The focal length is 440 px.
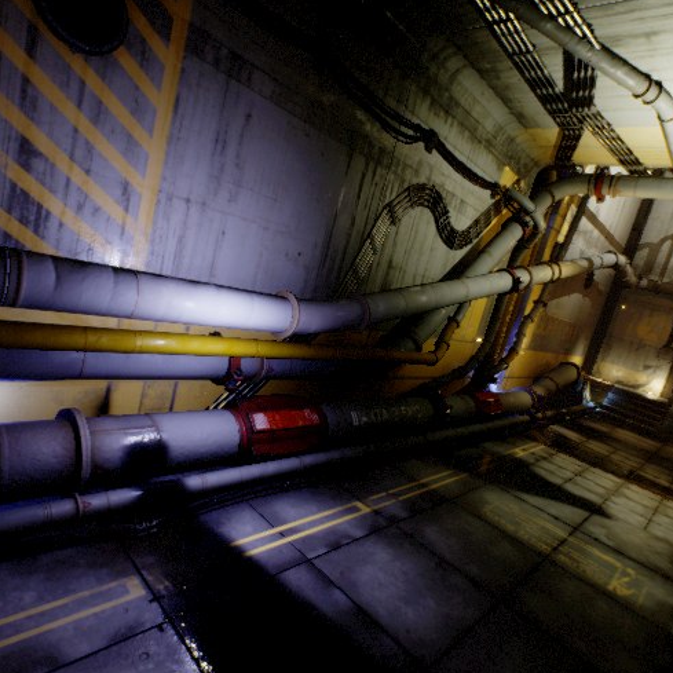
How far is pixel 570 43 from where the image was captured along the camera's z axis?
6.32 meters

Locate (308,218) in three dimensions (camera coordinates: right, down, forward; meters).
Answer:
(-0.43, -1.88, 7.08)

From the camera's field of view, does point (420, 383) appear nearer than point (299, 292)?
No

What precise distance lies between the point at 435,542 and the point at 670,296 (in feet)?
66.1

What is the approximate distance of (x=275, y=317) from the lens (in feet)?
18.4

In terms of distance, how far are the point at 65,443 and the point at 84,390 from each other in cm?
128

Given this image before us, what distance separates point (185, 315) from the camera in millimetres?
4776

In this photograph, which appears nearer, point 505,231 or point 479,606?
point 479,606

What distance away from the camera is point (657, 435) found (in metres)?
16.6

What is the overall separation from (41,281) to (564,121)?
971 cm

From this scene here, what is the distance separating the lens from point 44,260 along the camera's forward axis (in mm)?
3846

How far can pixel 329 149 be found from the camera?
6.98m

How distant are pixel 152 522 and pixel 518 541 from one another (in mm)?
4759

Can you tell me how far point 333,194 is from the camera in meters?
7.30

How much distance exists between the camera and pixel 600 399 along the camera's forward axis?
62.0ft

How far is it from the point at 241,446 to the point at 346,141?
498 cm

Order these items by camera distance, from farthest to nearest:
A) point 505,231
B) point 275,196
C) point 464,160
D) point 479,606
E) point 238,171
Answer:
point 505,231 > point 464,160 > point 275,196 > point 238,171 > point 479,606

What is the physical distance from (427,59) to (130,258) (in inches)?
244

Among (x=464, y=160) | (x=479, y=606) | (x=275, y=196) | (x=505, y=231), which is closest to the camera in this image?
(x=479, y=606)

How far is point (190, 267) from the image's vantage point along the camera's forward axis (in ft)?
19.5

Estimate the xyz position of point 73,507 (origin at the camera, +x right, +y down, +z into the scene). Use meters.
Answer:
(-2.39, 1.56, 4.05)

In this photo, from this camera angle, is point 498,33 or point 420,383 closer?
point 498,33

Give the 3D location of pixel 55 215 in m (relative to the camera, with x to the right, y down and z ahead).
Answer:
(-2.94, -1.27, 4.76)
